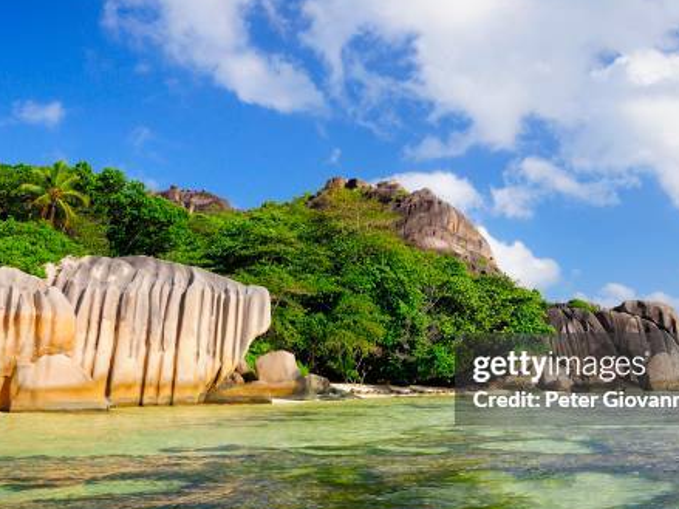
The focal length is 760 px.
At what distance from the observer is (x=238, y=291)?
21311mm

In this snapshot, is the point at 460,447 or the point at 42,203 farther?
the point at 42,203

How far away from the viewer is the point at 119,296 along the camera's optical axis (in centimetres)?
1935

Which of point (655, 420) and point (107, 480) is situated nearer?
point (107, 480)

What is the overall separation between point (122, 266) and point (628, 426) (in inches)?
515

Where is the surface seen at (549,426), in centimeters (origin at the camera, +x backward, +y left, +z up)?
(-1548, -434, -354)

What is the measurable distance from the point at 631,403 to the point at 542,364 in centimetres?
667

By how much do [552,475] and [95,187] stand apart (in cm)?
3037

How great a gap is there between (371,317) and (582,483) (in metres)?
21.2

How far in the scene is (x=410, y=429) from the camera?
14.4 meters

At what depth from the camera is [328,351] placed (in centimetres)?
2934

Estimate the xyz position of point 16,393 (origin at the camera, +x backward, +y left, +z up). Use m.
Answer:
(-16.34, 6.83, -2.95)

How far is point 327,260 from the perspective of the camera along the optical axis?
30954 millimetres

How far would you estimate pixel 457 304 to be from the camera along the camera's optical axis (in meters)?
33.6

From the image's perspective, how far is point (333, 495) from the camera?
22.8ft

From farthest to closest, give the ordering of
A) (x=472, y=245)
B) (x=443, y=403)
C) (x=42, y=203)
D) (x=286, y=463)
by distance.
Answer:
(x=472, y=245) > (x=42, y=203) > (x=443, y=403) > (x=286, y=463)

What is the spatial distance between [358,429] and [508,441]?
3132mm

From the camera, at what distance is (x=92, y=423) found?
14.3 m

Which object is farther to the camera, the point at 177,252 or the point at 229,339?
the point at 177,252

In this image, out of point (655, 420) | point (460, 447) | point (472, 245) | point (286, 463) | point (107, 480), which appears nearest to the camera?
point (107, 480)

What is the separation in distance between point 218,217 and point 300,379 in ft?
96.6

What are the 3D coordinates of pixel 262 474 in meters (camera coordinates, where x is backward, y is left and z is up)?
(-8.30, 0.84, -2.40)

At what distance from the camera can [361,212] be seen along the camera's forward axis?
39.6 metres
